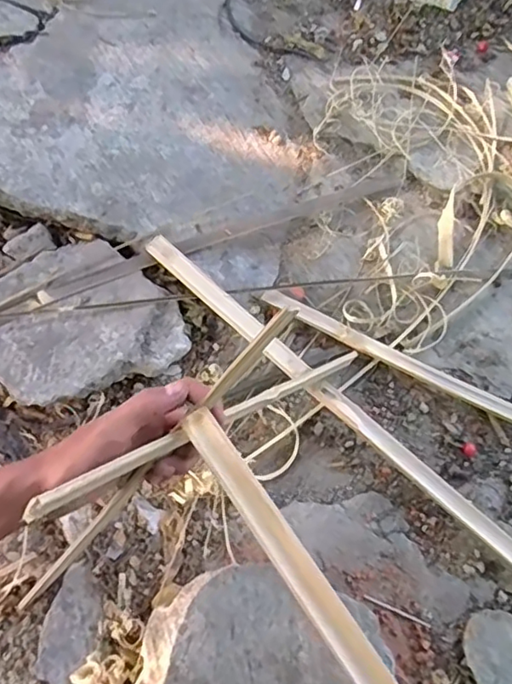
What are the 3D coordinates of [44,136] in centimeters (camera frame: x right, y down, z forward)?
(-27.2, -26.5, 75.3)

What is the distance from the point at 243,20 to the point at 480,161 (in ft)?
1.43

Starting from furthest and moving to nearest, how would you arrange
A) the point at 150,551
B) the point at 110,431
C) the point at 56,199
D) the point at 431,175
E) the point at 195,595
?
the point at 431,175 > the point at 56,199 > the point at 150,551 > the point at 195,595 > the point at 110,431

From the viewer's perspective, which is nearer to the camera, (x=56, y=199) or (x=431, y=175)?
(x=56, y=199)

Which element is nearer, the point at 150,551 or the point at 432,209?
the point at 150,551

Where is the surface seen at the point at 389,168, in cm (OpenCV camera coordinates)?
(18.6, -24.3, 80.7)

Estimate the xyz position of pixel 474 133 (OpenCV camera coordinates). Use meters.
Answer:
(0.315, -0.300, 0.828)

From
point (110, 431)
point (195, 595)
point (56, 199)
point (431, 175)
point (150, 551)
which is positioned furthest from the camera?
point (431, 175)

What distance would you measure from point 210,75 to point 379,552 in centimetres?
68.4

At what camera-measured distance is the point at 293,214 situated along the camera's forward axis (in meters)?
0.77

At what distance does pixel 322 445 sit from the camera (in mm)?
659

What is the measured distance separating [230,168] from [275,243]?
0.13 m

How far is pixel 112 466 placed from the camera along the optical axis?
404 mm

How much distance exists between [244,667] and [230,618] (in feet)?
0.13

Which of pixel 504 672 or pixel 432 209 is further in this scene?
pixel 432 209

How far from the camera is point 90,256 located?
0.72m

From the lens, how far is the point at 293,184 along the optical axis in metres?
0.80

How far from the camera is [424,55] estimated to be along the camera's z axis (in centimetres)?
89.3

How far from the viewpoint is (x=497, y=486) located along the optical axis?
64.5 centimetres

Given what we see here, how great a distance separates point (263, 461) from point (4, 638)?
303 mm

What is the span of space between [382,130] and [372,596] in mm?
598

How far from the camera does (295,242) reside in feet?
2.52

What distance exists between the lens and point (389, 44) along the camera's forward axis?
2.946 feet
